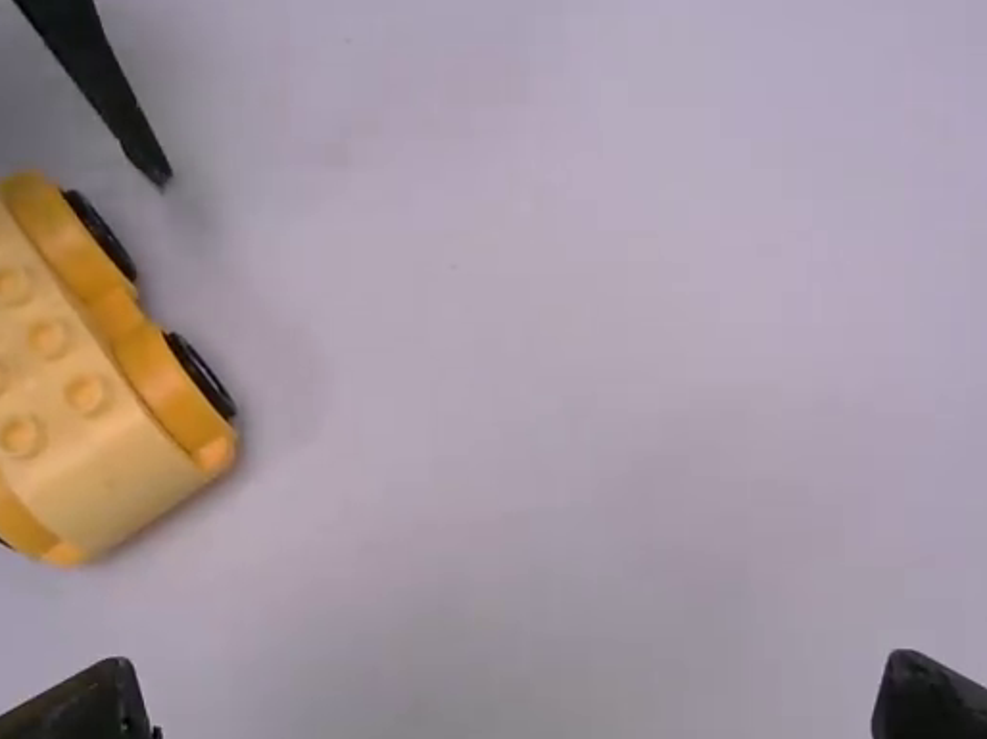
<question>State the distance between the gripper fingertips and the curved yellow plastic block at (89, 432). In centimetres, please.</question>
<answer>Estimated at 12.3 cm.</answer>
